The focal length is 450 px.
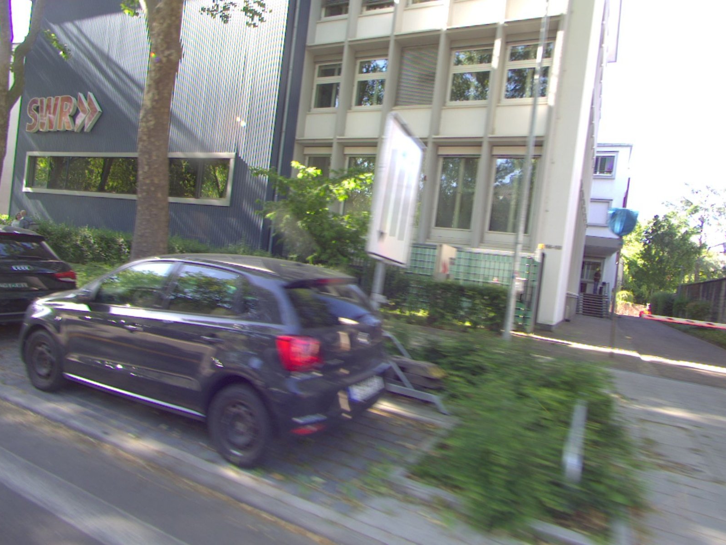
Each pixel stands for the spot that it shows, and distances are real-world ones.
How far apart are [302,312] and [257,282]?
0.48 meters

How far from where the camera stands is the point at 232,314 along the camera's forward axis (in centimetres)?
346

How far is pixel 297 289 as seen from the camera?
3.46 meters

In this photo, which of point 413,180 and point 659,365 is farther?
point 659,365

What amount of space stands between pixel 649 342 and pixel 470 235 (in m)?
7.66

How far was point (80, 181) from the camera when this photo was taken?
21546 mm

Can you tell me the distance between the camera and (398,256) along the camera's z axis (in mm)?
5889

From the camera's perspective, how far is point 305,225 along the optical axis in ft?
38.4

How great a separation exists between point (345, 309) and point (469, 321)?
22.8 feet

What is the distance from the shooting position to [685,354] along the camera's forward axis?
1287 centimetres

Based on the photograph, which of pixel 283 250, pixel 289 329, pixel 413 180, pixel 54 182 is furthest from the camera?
pixel 54 182

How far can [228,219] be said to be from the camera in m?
17.1

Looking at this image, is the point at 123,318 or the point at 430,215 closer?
the point at 123,318

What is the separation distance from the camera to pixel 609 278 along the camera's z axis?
107ft

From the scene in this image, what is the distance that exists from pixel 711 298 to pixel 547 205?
722 inches

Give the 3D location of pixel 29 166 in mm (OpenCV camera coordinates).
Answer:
(-16606, -5068, 23598)

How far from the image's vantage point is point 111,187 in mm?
20560

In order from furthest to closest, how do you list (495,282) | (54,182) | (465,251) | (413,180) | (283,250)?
(54,182) → (283,250) → (465,251) → (495,282) → (413,180)

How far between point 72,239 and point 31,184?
399 inches

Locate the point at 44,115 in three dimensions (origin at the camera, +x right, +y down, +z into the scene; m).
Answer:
(-15.25, -7.24, 22.73)

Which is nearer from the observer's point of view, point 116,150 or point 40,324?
point 40,324

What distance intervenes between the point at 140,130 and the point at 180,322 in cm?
636

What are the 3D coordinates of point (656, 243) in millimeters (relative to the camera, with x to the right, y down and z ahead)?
(30579, -2951, 44918)
